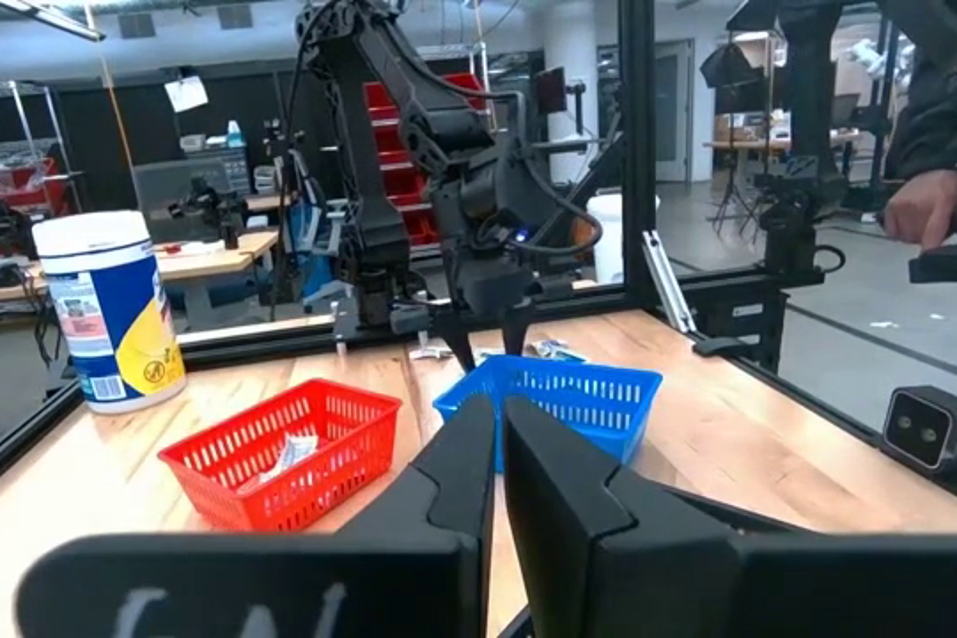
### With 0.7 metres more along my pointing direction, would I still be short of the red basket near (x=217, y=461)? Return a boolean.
false

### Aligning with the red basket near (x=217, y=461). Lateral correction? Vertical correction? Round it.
0.19 metres to the left, then 0.20 metres down

